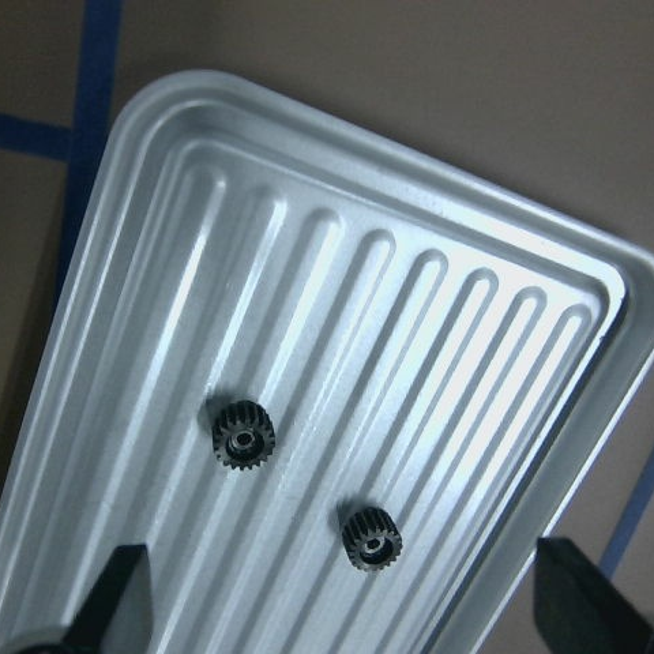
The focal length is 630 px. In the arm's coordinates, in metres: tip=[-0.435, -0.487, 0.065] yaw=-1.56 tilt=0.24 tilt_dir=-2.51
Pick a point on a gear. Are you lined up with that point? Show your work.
Gear: pixel (372, 538)
Going straight down, the gripper lands at: (295, 426)
Offset right in the image ≈ 0.027 m
Offset up in the image ≈ -0.046 m
Image right, in the arm's axes = (cos(yaw), sin(yaw)) = (cos(-1.56), sin(-1.56)) = (0.011, -1.000)
Image up, in the arm's axes = (-sin(yaw), cos(yaw)) = (1.000, 0.011)
Move = offset right × image right + offset up × image up = 0.027 × (0.011, -1.000) + (-0.046) × (1.000, 0.011) = (-0.046, -0.028) m
Target = tip + move = (-0.435, -0.487) + (-0.046, -0.028) = (-0.481, -0.515) m
Distance to move = √((-0.046)² + (-0.028)²) = 0.054 m
Lined up (within 0.02 m)? 0.054 ≥ 0.02, so no
